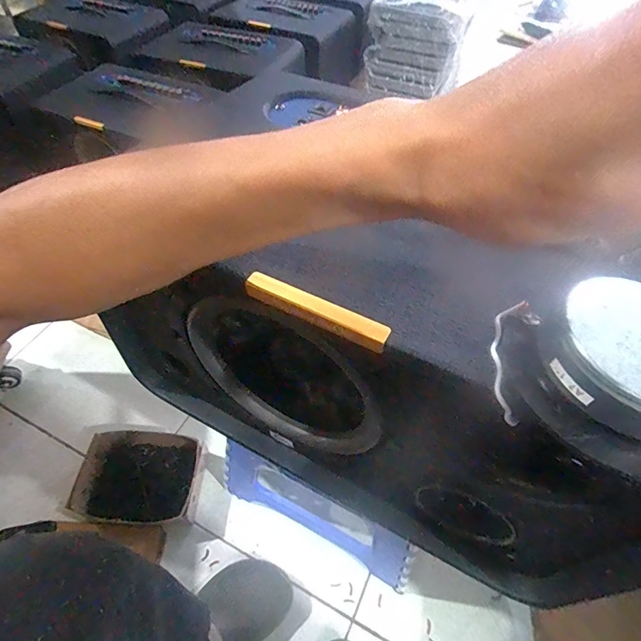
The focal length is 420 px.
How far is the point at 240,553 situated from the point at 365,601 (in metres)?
0.20

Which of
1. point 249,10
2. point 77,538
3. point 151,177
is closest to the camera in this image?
point 151,177

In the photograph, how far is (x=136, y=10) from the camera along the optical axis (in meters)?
1.32

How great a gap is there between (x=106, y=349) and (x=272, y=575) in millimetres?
544

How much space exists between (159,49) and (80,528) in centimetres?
116.4

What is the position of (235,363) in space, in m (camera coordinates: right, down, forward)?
(-0.075, 0.037, 0.365)

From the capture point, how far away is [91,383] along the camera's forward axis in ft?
2.69

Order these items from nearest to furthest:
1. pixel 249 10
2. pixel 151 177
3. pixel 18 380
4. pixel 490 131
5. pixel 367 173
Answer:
1. pixel 490 131
2. pixel 367 173
3. pixel 151 177
4. pixel 18 380
5. pixel 249 10

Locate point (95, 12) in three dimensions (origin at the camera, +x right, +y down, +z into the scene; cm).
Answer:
(-70.3, -96.1, 127.7)

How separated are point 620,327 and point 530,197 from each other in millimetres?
81

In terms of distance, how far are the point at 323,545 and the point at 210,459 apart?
9.30 inches

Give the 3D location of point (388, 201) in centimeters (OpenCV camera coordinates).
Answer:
(2.5, -4.4, 15.3)

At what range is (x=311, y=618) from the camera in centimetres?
60.6

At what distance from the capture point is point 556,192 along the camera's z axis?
12.1 centimetres

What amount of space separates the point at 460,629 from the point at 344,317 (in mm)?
618

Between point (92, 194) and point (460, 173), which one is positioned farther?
point (92, 194)

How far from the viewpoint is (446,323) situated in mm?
212

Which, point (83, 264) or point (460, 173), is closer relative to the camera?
point (460, 173)

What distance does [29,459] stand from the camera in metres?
0.74

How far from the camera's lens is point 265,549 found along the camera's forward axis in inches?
25.95

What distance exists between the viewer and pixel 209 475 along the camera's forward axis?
71.5 centimetres

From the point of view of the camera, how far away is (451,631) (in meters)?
0.60
